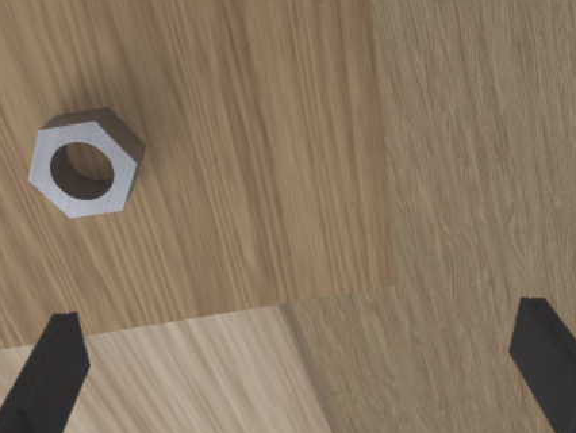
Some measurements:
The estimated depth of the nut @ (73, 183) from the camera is 22.4 cm.
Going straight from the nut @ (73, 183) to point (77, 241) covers 3.6 cm.
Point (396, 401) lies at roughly 160.4 cm from the camera.
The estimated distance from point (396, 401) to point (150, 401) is 143.5 cm.
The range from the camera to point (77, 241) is 24.8 cm.
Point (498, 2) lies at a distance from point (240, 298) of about 106.2 cm.
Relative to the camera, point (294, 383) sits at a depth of 29.6 cm.
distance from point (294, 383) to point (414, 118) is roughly 100.0 cm
